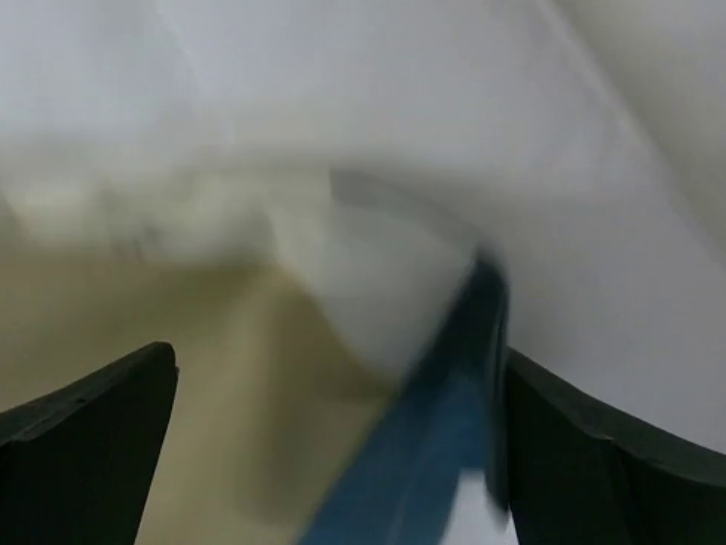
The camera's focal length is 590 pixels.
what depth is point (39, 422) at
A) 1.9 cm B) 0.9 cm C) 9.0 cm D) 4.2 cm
C
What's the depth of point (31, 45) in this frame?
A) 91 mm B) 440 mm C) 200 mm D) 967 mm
C
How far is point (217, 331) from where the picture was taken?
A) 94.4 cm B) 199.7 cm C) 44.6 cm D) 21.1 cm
D
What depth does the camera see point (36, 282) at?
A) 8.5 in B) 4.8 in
A
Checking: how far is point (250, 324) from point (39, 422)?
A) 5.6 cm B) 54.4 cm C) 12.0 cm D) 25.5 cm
C
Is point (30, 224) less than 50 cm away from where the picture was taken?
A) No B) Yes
B
